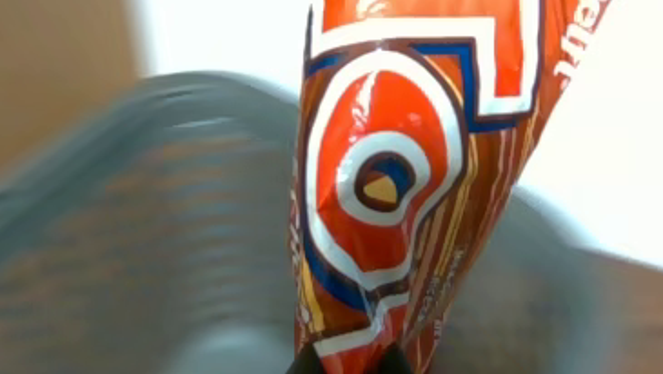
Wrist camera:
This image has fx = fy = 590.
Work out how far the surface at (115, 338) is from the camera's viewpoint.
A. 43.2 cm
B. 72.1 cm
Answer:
A
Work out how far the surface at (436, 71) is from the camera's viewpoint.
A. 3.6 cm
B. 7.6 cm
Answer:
B
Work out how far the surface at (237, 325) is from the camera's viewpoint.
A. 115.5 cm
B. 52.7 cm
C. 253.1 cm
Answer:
B
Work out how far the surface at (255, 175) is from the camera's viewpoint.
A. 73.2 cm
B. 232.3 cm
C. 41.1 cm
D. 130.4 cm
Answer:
C
